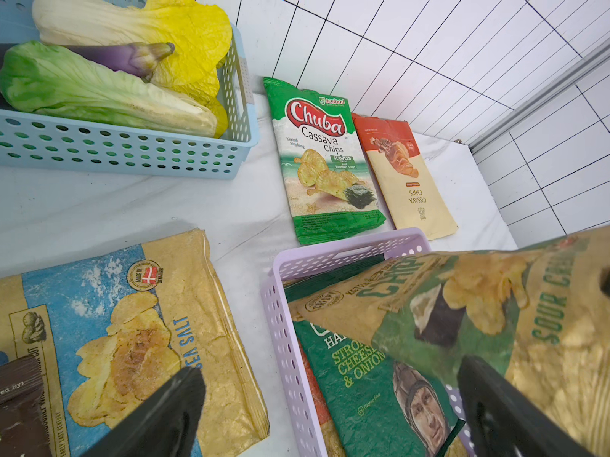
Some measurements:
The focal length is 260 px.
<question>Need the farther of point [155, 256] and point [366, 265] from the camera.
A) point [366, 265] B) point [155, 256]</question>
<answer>A</answer>
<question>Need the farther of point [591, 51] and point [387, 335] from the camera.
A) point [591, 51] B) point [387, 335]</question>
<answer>A</answer>
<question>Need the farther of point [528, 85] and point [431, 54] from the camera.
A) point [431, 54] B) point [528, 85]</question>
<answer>B</answer>
